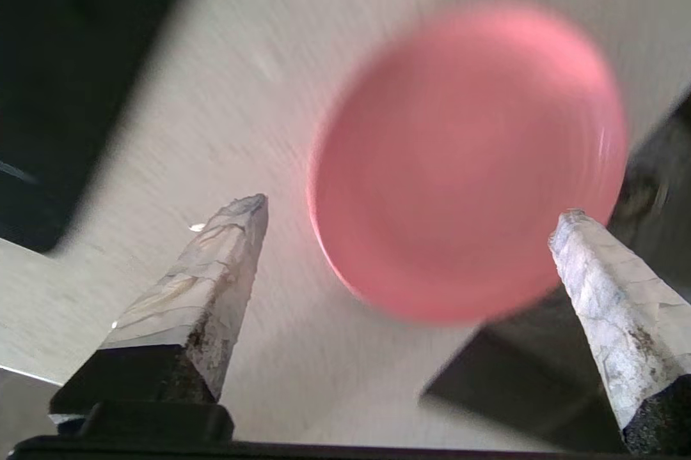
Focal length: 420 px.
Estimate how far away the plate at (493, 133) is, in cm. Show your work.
Physical size ≈ 22.0 cm
Endpoints: (359, 297), (578, 31)
Size in the image = √((578 − 359)² + (297 − 31)²) = 345 px
Depth = focal length × physical size ÷ size in the image = 420 × 22.0 ÷ 345 = 26.8 cm
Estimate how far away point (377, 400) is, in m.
0.36
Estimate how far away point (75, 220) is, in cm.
25.5
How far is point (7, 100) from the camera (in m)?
0.22
